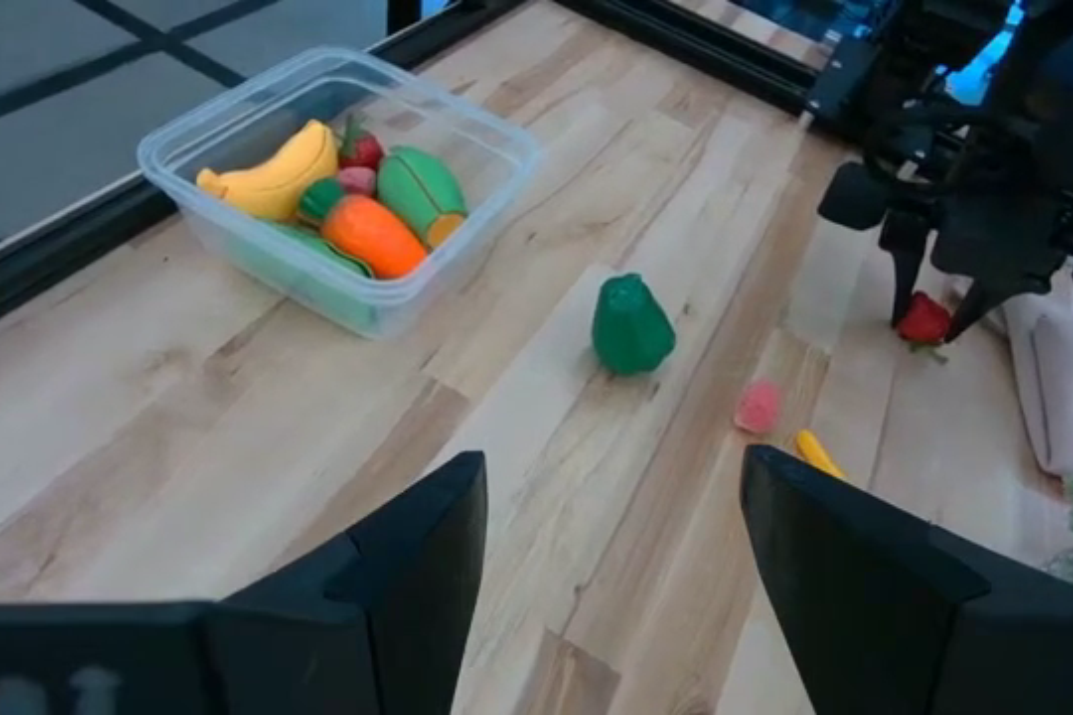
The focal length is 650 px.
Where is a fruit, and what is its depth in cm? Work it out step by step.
Location: (420, 191)
Opposite edges: (399, 215), (447, 167)
Apparent span = sqrt((447 - 399)^2 + (215 - 167)^2) = 68 px
Real span: about 4.2 cm
Distance from the camera = focal length * real span / apparent span = 650 * 4.2 / 68 = 40.1 cm
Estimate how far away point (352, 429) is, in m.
0.335
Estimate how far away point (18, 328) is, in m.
0.328
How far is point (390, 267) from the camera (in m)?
0.373
